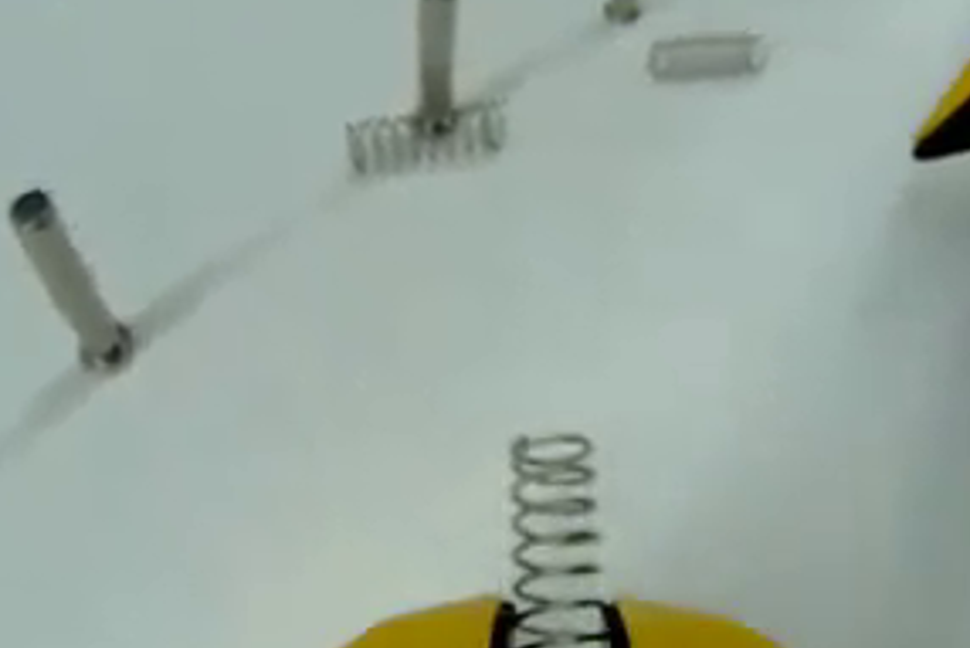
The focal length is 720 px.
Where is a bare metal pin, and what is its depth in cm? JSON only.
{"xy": [103, 340], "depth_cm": 16.6}
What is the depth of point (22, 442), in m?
0.153
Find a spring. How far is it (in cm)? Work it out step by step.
Position in the image: (405, 144)
Edge pixels: (351, 150), (502, 127)
Span in the image = √((502 - 351)² + (150 - 127)²) = 153 px
Real span ≈ 5.3 cm
Distance = focal length × real span / span in the image = 720 × 5.3 / 153 = 24.9 cm
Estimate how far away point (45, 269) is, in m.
0.139
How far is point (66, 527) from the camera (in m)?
0.142
